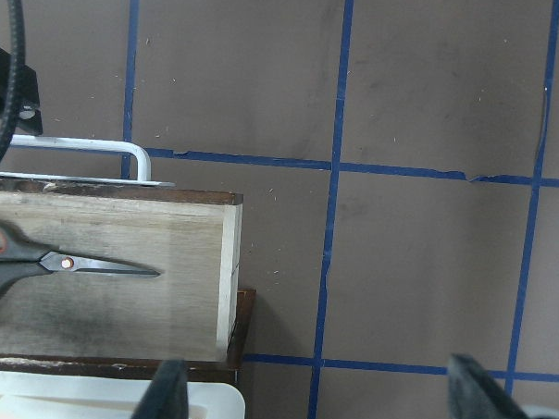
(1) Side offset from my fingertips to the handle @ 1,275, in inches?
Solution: left by 8.9
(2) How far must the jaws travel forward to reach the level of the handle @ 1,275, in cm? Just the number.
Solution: 16.3
